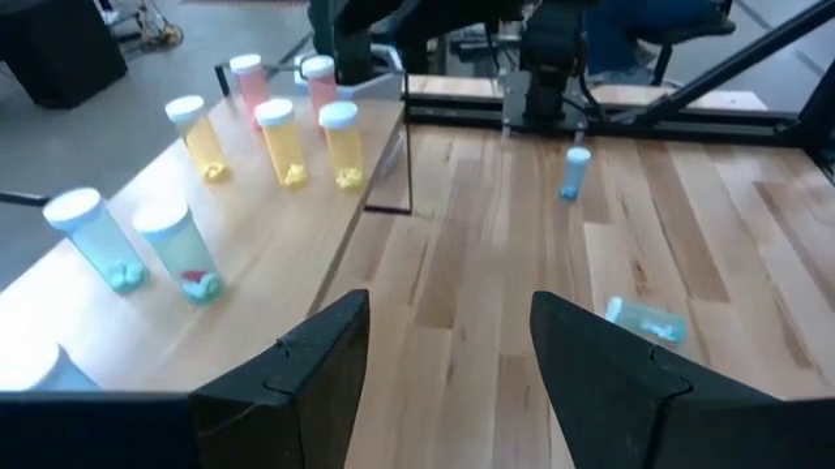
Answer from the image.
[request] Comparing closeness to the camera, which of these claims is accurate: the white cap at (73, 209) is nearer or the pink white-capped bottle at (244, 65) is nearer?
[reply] The white cap is nearer.
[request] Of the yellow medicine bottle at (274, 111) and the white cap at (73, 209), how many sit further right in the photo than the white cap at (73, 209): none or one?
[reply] One.
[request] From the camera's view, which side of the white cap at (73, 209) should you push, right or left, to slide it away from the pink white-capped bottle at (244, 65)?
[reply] Right.
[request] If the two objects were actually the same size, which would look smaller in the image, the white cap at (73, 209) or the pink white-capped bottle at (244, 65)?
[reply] The pink white-capped bottle.
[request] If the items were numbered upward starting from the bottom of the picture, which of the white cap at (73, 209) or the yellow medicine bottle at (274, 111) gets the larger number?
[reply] The yellow medicine bottle.
